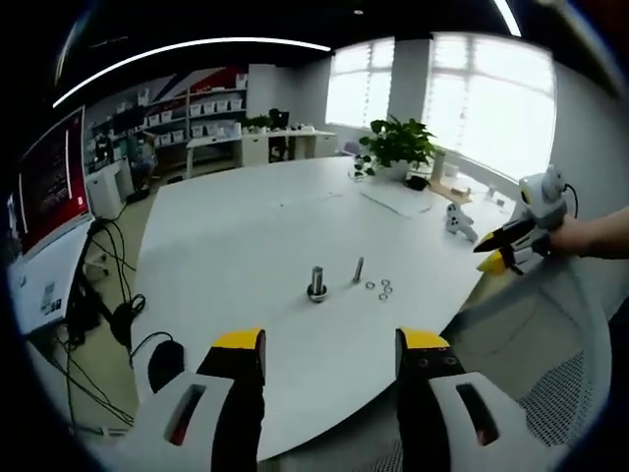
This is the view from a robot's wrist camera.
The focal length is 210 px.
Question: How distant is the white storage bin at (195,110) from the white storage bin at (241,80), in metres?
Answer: Approx. 1.450 m.

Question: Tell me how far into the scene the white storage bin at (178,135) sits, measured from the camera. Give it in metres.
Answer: Approx. 3.718 m.

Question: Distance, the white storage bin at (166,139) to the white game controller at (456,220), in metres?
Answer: Approx. 5.941 m.

